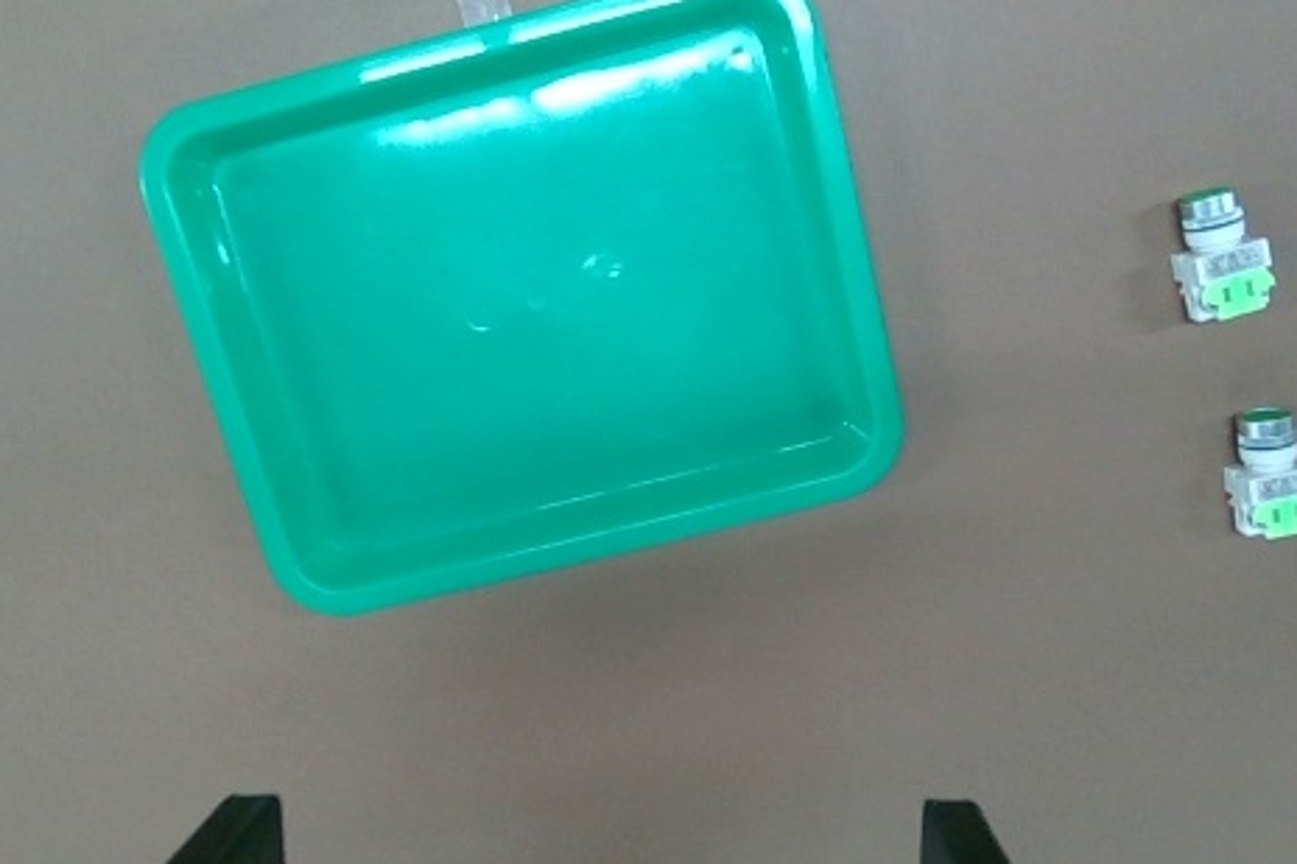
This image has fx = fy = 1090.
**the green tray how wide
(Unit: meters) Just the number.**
0.331

